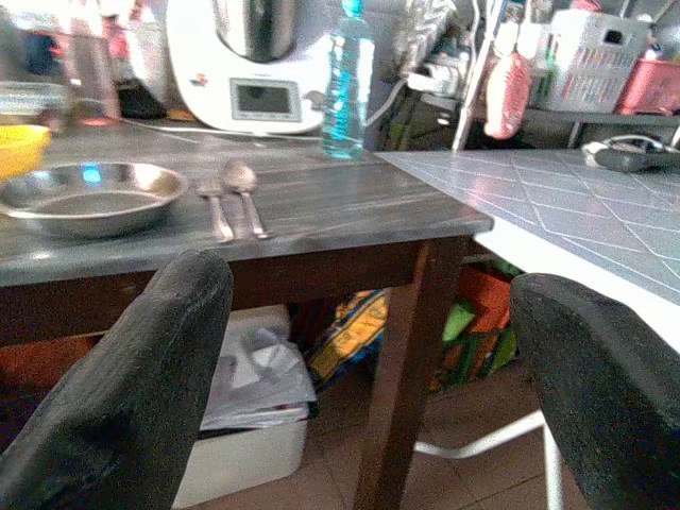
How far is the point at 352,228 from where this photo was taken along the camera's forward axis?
455 millimetres

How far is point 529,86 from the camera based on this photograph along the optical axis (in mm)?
916

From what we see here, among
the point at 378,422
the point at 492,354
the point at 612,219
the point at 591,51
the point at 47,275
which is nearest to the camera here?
the point at 47,275

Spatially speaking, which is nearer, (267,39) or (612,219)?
(612,219)

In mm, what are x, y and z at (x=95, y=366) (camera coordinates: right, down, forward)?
(-35, 16, 61)

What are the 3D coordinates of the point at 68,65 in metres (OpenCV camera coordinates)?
(-0.461, -0.319, 0.721)

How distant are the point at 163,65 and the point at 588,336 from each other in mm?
990

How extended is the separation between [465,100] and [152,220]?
0.673m

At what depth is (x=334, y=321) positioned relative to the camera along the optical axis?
104.4 cm

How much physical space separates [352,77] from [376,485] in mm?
688

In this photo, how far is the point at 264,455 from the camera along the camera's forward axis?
35.50 inches

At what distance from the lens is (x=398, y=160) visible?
75.6cm

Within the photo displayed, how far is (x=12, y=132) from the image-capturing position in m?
0.467

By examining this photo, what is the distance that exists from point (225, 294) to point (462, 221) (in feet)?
1.461

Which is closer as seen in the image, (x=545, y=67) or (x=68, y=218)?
(x=68, y=218)

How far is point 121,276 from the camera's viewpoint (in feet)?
1.219

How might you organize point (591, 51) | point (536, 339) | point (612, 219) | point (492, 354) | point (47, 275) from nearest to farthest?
point (536, 339), point (47, 275), point (612, 219), point (591, 51), point (492, 354)

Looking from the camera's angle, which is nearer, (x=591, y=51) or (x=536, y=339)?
(x=536, y=339)

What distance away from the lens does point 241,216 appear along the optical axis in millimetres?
454

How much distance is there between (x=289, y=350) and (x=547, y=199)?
58.2 cm

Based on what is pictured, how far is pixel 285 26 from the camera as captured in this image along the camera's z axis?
785 millimetres

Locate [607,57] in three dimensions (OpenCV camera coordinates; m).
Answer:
(0.572, -0.427, 0.926)

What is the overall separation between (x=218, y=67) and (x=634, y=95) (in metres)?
0.964
